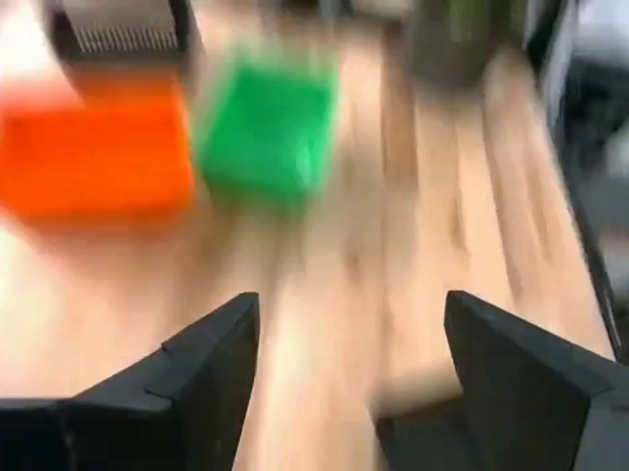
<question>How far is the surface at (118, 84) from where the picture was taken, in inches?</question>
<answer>19.1</answer>
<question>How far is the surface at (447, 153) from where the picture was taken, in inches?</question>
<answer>20.2</answer>
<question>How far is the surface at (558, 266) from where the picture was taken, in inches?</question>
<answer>17.4</answer>
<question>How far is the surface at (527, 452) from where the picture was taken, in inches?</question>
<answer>2.8</answer>
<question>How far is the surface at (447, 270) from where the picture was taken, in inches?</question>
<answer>16.4</answer>
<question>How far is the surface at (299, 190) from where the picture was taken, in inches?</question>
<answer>15.1</answer>
